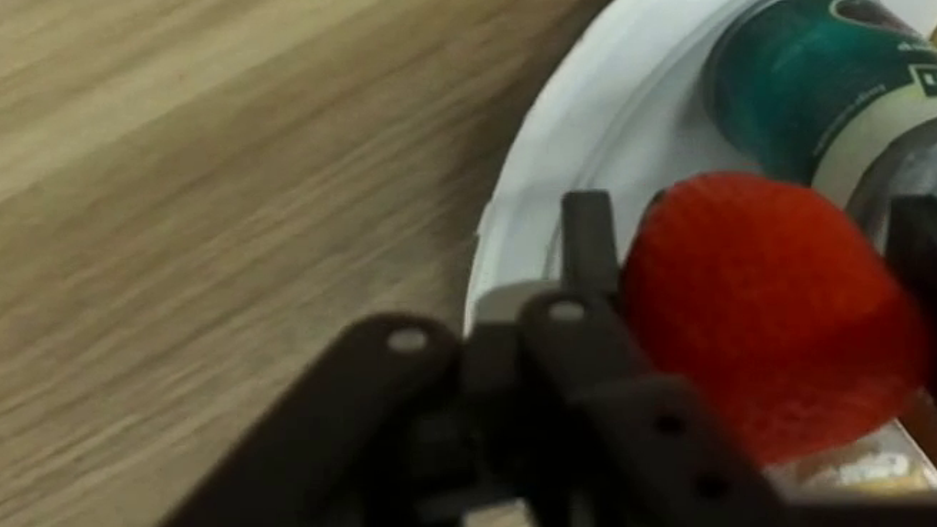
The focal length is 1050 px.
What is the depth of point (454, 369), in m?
0.119
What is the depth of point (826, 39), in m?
0.203
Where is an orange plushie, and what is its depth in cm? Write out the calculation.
Pixel: (767, 307)
Edge pixels: (656, 199), (886, 421)
Span in the image = √((886 − 656)² + (421 − 199)²) = 320 px
Real span ≈ 4.4 cm
Distance = focal length × real span / span in the image = 1050 × 4.4 / 320 = 14.4 cm
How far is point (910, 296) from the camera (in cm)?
15.0
